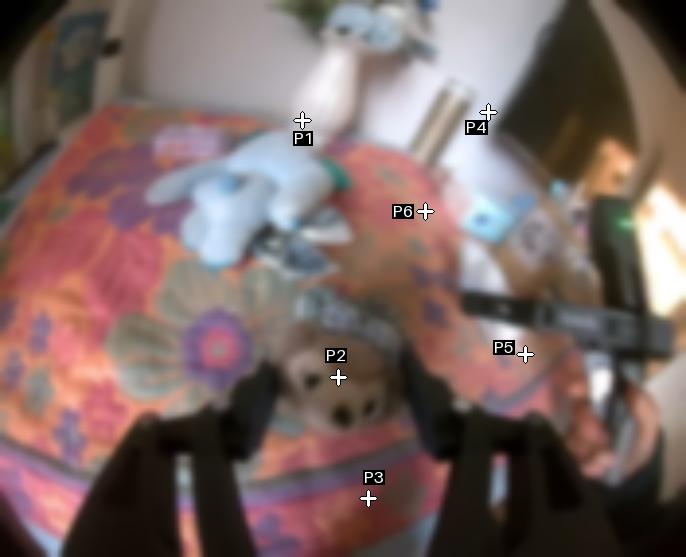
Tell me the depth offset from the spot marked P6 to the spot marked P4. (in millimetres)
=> 123 mm
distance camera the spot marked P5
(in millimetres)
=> 223 mm
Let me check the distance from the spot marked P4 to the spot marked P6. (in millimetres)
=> 409 mm
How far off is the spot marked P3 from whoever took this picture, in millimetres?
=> 100 mm
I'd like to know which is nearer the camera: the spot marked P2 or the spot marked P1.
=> the spot marked P2
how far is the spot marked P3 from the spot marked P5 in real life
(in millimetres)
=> 223 mm
